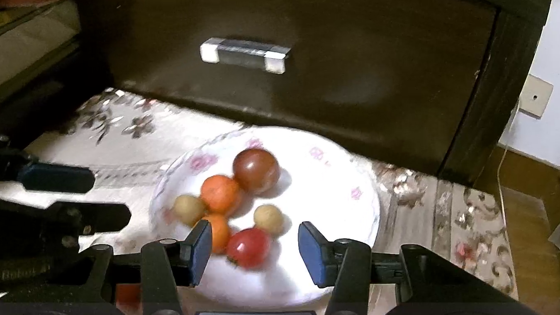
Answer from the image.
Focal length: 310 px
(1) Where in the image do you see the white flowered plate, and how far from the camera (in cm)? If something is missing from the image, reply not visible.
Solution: x=339, y=177, 26.7 cm
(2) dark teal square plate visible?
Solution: no
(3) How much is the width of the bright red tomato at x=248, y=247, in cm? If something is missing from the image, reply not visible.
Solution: 2.9 cm
